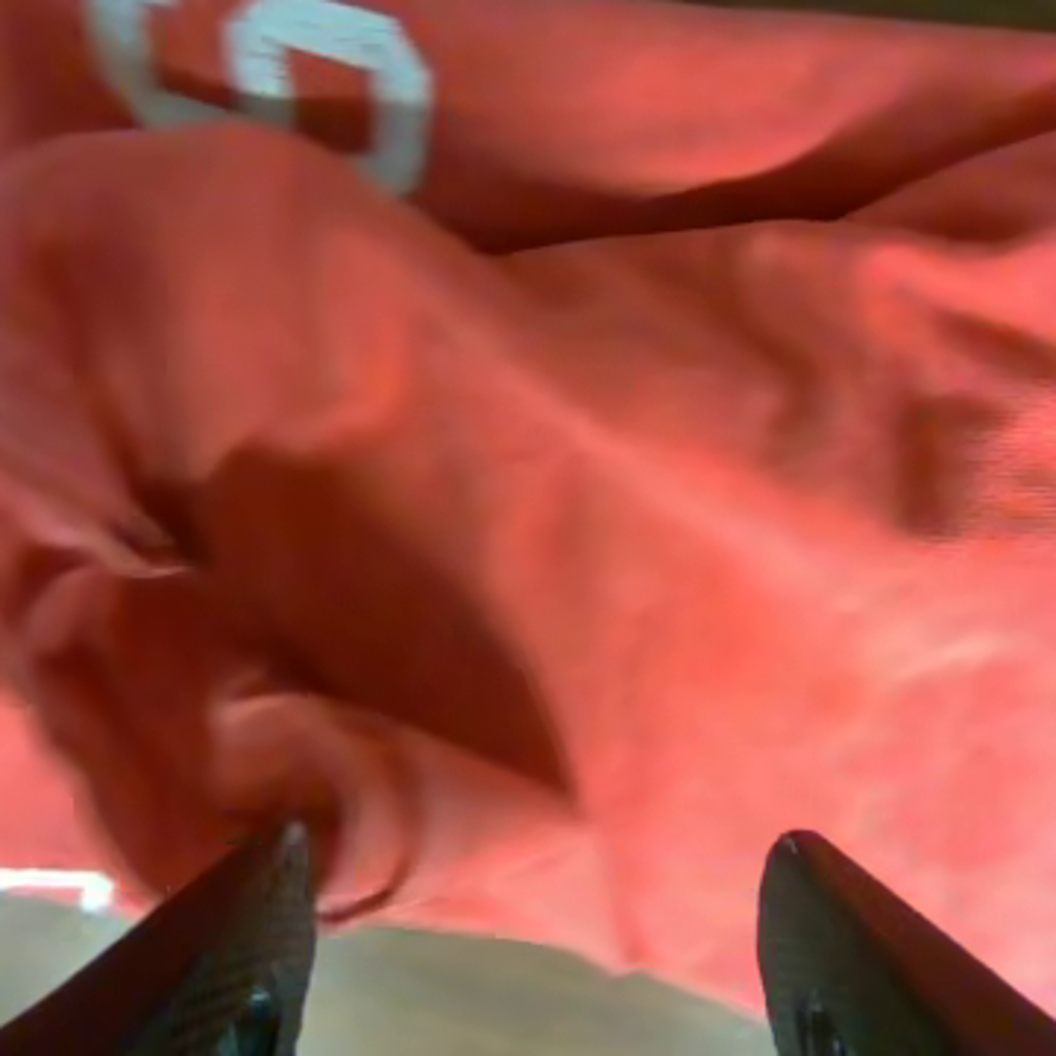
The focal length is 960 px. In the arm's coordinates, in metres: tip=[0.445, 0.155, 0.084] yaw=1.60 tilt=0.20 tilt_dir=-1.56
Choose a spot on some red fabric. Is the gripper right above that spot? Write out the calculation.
Red fabric: at (591, 500)
Spot straight below the gripper: (627, 545)
Error right in the image ~ -0.007 m
Error up in the image ~ 0.008 m
Image right, in the arm's axes = (cos(yaw), sin(yaw)) = (cos(1.60), sin(1.60)) = (-0.029, 1.000)
Image up, in the arm's axes = (-sin(yaw), cos(yaw)) = (-1.000, -0.029)
Move = error right * image right + error up * image up = -0.007 * (-0.029, 1.000) + 0.008 * (-1.000, -0.029) = (-0.008, -0.007) m
Target = tip + move = (0.445, 0.155) + (-0.008, -0.007) = (0.437, 0.148) m
Distance to move = sqrt((-0.008)**2 + (-0.007)**2) = 0.011 m
Lined up (within 0.02 m)? 0.011 < 0.02, so yes
